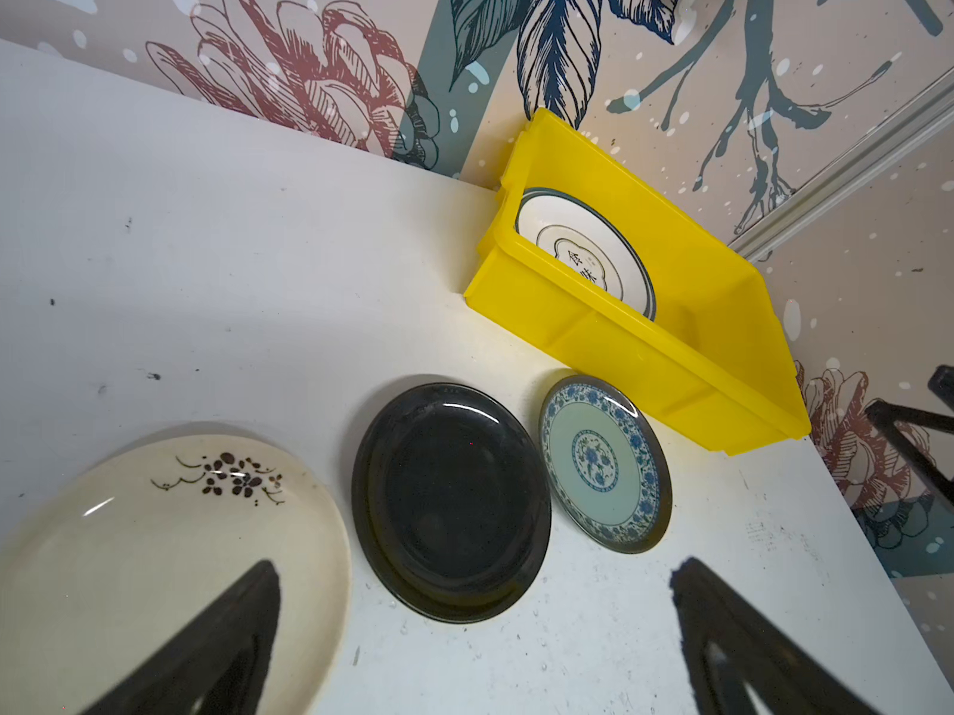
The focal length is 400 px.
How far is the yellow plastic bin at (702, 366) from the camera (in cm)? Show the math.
Actual span ≈ 35.6 cm
Edge pixels: (500, 202), (809, 430)
Apparent span = √((809 − 500)² + (430 − 202)²) = 384 px
Depth = focal length × actual span ÷ apparent span = 400 × 35.6 ÷ 384 = 37.1 cm
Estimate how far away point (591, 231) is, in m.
0.501
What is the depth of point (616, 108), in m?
0.487
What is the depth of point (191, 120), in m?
0.343
